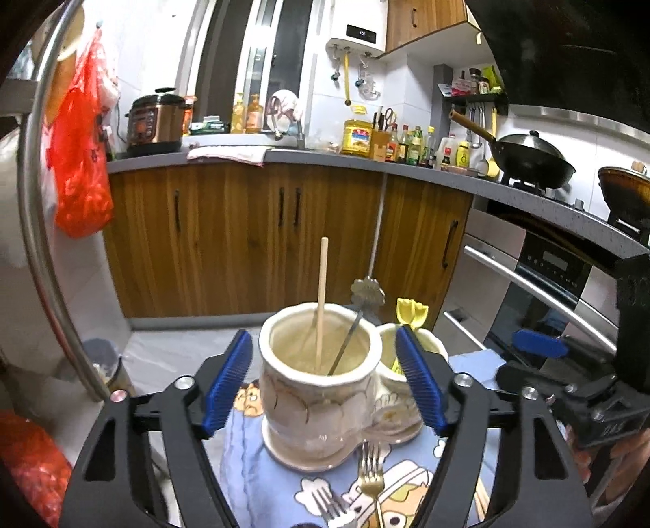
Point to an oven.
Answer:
[549,284]

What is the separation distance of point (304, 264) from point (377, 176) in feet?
1.624

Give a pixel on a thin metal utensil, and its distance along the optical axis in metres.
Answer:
(354, 325), 0.186 metres

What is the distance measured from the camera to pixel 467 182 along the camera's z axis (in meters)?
0.573

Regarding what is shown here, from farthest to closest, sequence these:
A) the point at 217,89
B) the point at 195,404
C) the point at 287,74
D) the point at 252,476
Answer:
the point at 287,74 > the point at 217,89 > the point at 252,476 > the point at 195,404

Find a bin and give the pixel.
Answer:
(106, 366)

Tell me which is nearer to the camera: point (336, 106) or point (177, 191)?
point (177, 191)

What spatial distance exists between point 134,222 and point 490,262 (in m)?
1.176

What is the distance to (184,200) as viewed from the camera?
794 mm

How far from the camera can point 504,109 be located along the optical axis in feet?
2.640

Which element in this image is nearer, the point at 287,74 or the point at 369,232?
the point at 369,232

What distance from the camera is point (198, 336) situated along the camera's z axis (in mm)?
1020

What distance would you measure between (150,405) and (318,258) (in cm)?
102.5

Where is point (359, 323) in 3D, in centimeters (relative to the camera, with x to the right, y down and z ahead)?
(2.5, 4.1, 18.6)

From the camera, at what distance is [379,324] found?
1144 millimetres

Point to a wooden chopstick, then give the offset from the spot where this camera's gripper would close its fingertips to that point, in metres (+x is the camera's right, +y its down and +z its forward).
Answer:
(322,293), offset (-0.003, -0.015, 0.067)

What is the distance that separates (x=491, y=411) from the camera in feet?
0.203

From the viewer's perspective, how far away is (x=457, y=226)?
2.166 feet

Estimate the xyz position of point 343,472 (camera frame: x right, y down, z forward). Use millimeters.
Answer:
(18, 207, 192)

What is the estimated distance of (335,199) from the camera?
3.247 ft

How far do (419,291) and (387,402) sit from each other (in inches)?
28.98
